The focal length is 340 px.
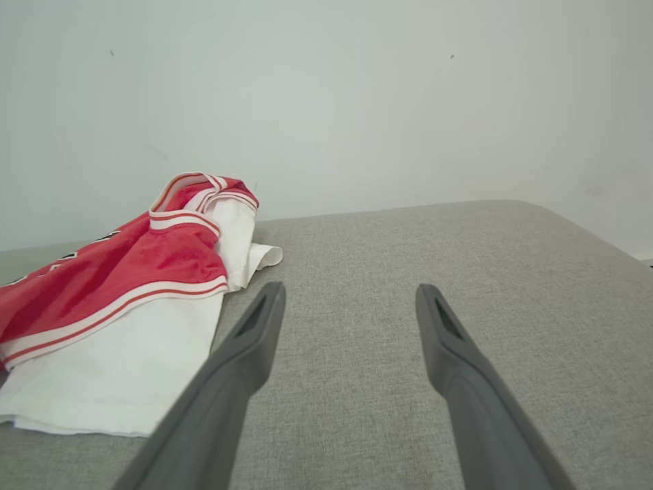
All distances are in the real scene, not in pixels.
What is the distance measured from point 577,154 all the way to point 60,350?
832 millimetres

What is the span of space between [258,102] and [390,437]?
0.54m

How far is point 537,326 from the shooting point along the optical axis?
0.23 m

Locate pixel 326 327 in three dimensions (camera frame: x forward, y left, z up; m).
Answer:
(0.247, 0.000, -0.061)

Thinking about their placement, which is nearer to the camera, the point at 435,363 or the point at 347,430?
the point at 435,363

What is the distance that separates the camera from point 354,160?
0.62 metres

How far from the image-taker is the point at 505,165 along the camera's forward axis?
63.4 cm

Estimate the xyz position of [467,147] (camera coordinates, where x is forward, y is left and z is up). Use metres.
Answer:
(0.615, -0.267, 0.186)

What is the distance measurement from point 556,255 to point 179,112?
1.939 feet

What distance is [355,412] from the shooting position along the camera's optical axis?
0.622 ft

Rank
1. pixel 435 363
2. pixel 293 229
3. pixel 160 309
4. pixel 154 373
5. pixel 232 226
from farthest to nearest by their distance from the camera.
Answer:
pixel 293 229 > pixel 232 226 > pixel 160 309 > pixel 154 373 > pixel 435 363

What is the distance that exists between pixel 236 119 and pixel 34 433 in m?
0.50

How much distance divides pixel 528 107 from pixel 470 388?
0.68 m

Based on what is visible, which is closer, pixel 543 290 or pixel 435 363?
pixel 435 363

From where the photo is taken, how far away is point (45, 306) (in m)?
0.25

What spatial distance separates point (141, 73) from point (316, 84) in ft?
0.91

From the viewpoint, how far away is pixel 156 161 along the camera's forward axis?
0.61 meters

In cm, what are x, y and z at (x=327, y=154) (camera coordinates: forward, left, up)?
(61.6, -0.1, 16.7)

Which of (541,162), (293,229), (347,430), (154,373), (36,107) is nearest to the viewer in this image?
(347,430)

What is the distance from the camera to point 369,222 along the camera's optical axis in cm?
41.8

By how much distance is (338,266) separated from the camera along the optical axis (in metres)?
0.32

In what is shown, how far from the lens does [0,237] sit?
0.68 m
